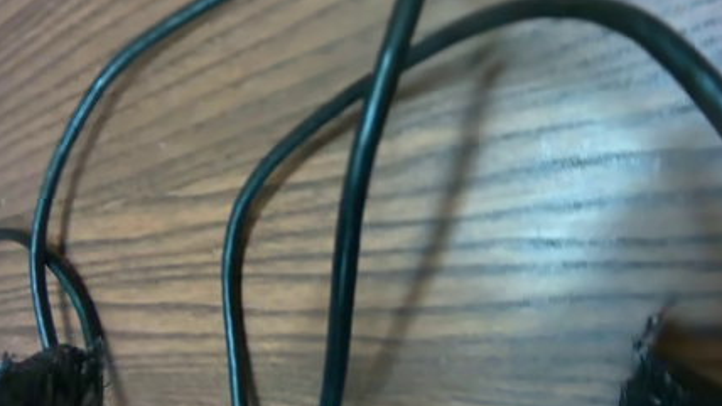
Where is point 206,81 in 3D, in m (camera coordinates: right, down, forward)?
(-0.050, -0.040, 0.176)

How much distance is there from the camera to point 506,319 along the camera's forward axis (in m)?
0.129

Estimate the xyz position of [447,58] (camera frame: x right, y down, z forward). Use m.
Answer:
(0.022, -0.037, 0.138)

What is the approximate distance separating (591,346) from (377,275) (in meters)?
0.054

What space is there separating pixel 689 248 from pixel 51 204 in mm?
212

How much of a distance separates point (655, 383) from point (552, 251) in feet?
0.131

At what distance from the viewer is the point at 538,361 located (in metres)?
0.126

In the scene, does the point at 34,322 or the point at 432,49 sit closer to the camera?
the point at 432,49

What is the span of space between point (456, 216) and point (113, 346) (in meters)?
0.132

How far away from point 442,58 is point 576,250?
0.188 ft

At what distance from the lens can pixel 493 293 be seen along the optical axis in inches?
5.16

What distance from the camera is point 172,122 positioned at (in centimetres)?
18.3

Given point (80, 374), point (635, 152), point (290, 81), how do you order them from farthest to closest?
1. point (290, 81)
2. point (635, 152)
3. point (80, 374)

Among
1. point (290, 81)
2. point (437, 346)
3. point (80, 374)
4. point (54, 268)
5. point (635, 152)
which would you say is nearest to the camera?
point (80, 374)

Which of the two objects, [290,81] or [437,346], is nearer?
[437,346]

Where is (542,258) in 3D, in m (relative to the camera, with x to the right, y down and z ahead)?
(0.042, 0.013, 0.126)

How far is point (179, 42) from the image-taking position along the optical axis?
183mm

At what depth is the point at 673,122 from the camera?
114mm

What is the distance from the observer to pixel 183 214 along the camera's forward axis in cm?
17.9

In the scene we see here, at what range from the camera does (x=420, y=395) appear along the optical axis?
13.9 centimetres

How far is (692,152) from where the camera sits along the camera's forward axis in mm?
112

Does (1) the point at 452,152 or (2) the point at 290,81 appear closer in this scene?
(1) the point at 452,152

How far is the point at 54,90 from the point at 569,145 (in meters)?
0.194
